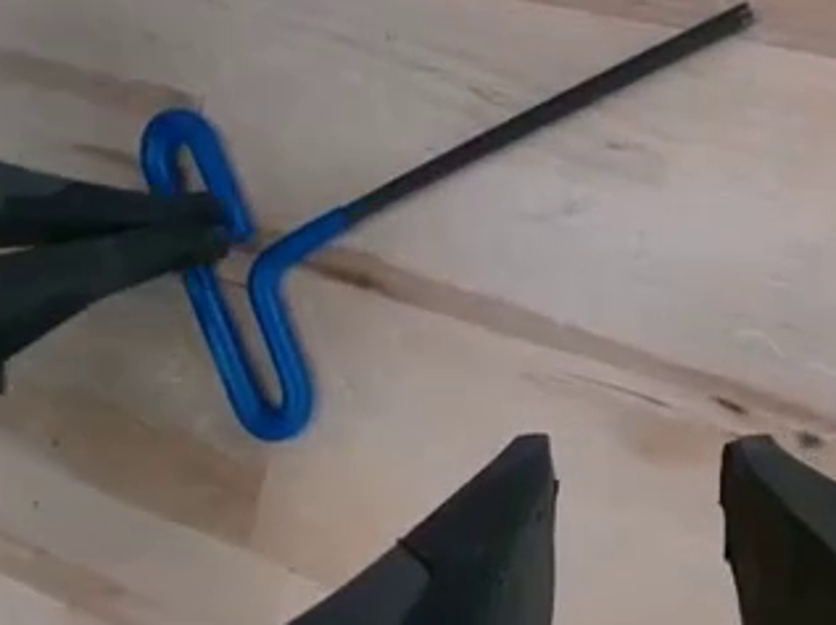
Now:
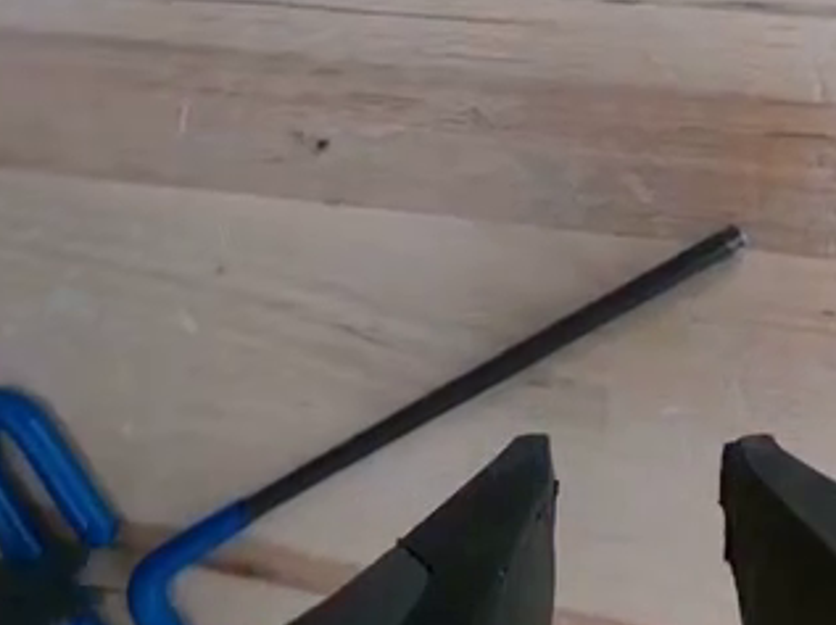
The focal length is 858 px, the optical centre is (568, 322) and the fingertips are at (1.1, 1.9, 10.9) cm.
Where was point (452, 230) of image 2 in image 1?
[565, 19]
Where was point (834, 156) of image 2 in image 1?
out of view
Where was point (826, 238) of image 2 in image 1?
out of view
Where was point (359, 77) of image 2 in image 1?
out of view
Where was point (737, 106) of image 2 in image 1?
out of view
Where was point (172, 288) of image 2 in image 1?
[351, 50]
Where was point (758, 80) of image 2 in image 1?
out of view
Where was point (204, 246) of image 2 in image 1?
[382, 20]
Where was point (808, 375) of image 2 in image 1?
[827, 155]
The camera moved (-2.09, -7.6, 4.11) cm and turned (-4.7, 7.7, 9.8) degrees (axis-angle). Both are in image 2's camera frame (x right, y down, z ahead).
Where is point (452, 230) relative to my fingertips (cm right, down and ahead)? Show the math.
Match in image 1: (565, 19)
Lens distortion: small
Corrected for the turn = (565, 19) rotated by (4.7, -7.7, -9.8) degrees = (387, -52)
Shift in y = -52 - 230 = -282 px
Pixels from centre = -52 - 322 = -374 px
Depth = (focal length * move down - pixels from centre * move ahead) / shift = (858 * (-7.6) - (-374) * 4.11) / (-282) = (-6520.8 - (-1537.14)) / (-282) = -4983.66 / (-282) = 17.7 cm
Right of the camera = (x - centre x) * depth / focal length = (452 - 568) * 17.7 / 858 = -2.4 cm
Down from the camera = (y - centre y) * depth / focal length = (230 - 322) * 17.7 / 858 = -1.9 cm
Offset = (right, down, depth) - fingertips = (-2.4, -1.9, 17.7) - (1.1, 1.9, 10.9) = (-3.5, -3.8, 6.8) cm
Is that point where the fingertips would close? no
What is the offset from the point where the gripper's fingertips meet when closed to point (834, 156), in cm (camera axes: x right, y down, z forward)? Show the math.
Match in image 1: out of view, so can't triangulate
Depth by eye ~ 16.1 cm
Right of the camera = (x - centre x) * depth / focal length = (834 - 568) * 16.1 / 858 = 5.0 cm
Down from the camera = (y - centre y) * depth / focal length = (156 - 322) * 16.1 / 858 = -3.1 cm
Offset = (right, down, depth) - fingertips = (5.0, -3.1, 16.1) - (1.1, 1.9, 10.9) = (3.9, -5.0, 5.2) cm
Is that point where the fingertips would close? no
